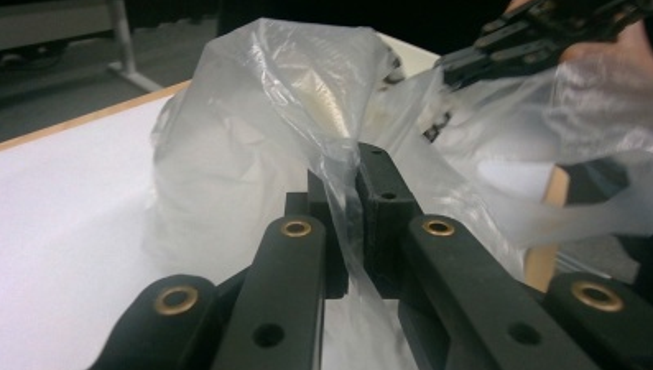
I need to know if the spot at pixel (x=333, y=64) is closer than 300mm to the camera. Yes or no?
yes
Please determine how far apart the spot at pixel (x=148, y=83) and the spot at pixel (x=7, y=61) are. I need it in mm.
728
Give the depth of the spot at pixel (x=453, y=277) relative to the camera. I need it in mm.
64
Quick check: how far is the spot at pixel (x=37, y=318) from the spot at pixel (x=341, y=161) in mm?
280
what is distance of the spot at pixel (x=7, y=61) to the camera
I need it in mm.
1764
Compare the depth of the spot at pixel (x=158, y=38) and the spot at pixel (x=341, y=161). Which is farther?
spot at pixel (x=158, y=38)
The spot at pixel (x=37, y=318) vs the spot at pixel (x=148, y=83): is the first one farther from the camera? Yes or no?
no
